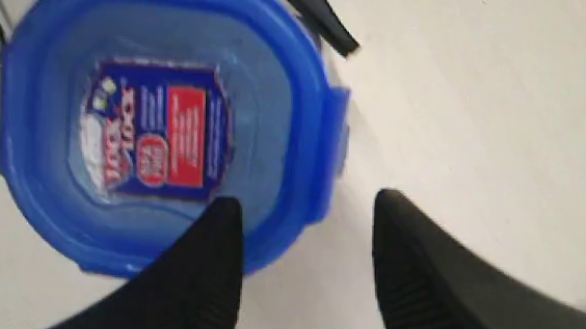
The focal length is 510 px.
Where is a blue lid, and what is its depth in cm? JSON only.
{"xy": [164, 88], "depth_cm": 12.9}
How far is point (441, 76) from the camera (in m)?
0.30
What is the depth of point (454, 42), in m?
0.31
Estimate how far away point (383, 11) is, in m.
0.31
